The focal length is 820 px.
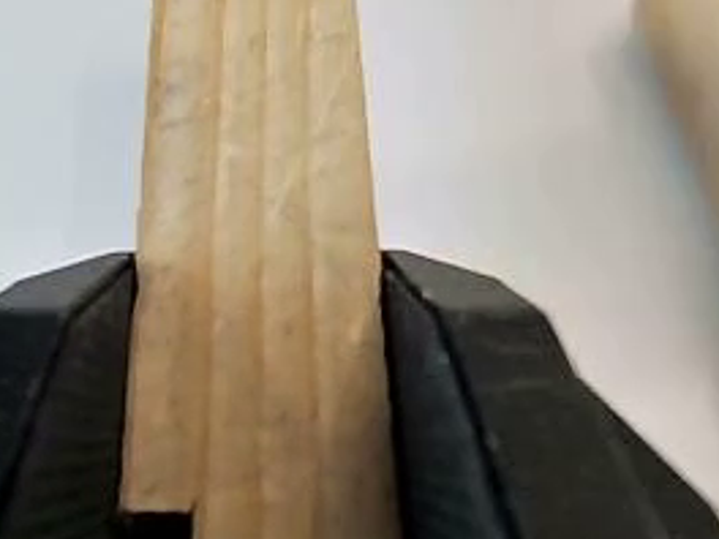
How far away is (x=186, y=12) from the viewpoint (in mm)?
105

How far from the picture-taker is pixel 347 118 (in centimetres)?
10.0

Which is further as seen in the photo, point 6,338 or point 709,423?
point 709,423

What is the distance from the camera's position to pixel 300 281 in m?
0.088

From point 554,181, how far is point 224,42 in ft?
0.253

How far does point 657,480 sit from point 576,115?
0.379 ft

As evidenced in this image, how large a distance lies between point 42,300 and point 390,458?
37mm

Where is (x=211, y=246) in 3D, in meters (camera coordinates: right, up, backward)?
(-0.016, 0.003, -0.089)

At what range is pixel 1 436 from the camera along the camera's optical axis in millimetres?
58

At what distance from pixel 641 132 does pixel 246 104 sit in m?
0.094

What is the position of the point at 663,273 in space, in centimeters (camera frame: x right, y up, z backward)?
(5.0, 0.0, -14.6)

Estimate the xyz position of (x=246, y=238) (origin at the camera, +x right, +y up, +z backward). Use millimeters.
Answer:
(-12, 3, -90)

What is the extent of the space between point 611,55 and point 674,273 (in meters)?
0.056

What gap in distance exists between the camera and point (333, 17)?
4.17 inches

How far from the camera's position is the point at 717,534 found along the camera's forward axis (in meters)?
0.062

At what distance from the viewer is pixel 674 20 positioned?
17.0cm

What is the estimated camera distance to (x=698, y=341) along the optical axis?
139 millimetres

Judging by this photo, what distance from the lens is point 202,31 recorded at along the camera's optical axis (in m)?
0.103

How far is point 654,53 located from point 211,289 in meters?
0.127
